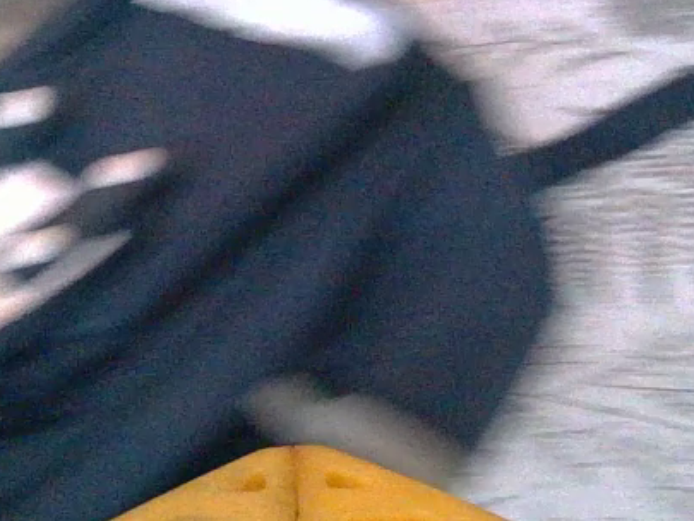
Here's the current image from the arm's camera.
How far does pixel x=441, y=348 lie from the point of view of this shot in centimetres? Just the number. 21.7
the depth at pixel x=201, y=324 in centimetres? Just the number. 26.7
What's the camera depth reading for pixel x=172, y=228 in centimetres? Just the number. 28.0
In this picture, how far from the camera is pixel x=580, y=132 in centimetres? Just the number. 29.9
